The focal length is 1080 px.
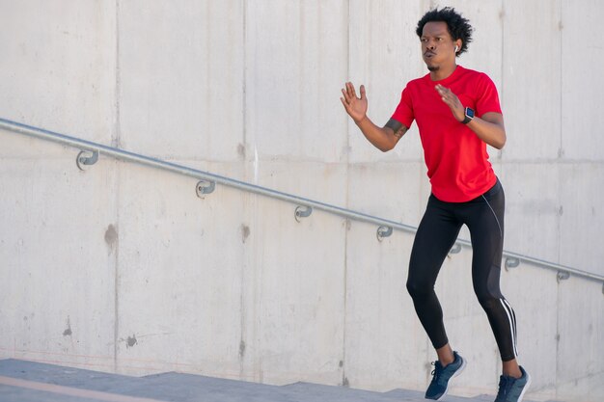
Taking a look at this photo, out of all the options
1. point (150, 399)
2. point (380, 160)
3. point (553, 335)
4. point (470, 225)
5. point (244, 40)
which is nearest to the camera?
point (150, 399)

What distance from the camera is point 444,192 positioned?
4586 millimetres

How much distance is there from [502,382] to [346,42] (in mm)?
2915

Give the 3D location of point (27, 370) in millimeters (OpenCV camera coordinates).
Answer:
(-1113, 689, 4395)

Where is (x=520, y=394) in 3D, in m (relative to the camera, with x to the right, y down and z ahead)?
(0.91, 0.81, 4.52)

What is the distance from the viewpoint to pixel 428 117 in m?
4.55

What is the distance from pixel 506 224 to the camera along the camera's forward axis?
8.49 m

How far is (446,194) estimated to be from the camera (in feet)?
15.0

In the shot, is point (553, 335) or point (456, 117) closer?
point (456, 117)

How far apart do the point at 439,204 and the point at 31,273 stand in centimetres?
185

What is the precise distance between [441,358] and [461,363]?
9 centimetres

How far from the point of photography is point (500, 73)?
27.3ft

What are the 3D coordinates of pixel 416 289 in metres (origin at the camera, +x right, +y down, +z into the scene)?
(0.49, 0.38, 4.63)

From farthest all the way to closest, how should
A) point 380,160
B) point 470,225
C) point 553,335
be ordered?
point 553,335 → point 380,160 → point 470,225

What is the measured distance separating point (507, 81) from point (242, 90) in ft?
10.1

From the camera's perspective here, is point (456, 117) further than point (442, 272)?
No

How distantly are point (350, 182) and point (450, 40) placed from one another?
2.33m

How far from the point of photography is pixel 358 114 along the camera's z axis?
4.62 metres

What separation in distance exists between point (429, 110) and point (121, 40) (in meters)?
1.63

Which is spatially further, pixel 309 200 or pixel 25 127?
pixel 309 200

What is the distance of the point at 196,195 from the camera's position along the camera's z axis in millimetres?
5730

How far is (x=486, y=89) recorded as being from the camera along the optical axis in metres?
4.46

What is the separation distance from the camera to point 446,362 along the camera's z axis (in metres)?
4.78
